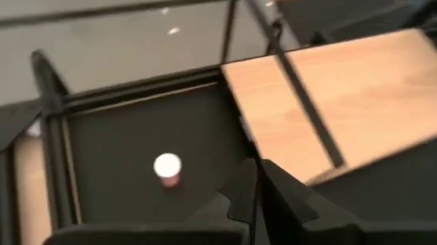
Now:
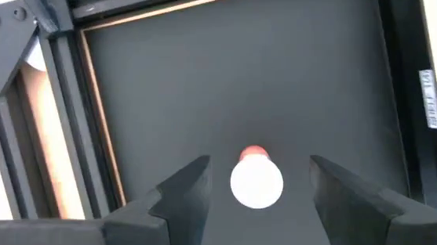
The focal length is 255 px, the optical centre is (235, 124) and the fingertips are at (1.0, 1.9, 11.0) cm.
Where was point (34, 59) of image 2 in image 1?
[32, 130]
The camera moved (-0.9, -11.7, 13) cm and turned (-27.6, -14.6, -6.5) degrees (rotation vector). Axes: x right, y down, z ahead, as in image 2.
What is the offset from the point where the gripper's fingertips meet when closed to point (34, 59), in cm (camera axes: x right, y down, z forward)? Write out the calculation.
Match in image 1: (32, 130)
Lens distortion: small
With the camera's turn undone = (32, 130) rotated by (27.6, 14.6, 6.5) degrees = (112, -13)
Parallax in x = 112 - 34 = 78 px
Pixels from centre = 112 - 235 = -123 px
Depth = (focal length × move right - pixels from centre × move ahead) / parallax = (255 × (-0.9) - (-123) × 13) / 78 = (-229.5 - (-1599)) / 78 = 1369.5 / 78 = 17.6 cm
Right of the camera ≈ -14.1 cm
Down from the camera ≈ -4.5 cm
From the fingertips = (right, down, depth) - fingertips = (-14.1, -4.5, 17.6) - (1.0, 1.9, 11.0) = (-15.1, -6.4, 6.6) cm
If I closed now, would that point be between the fingertips? no
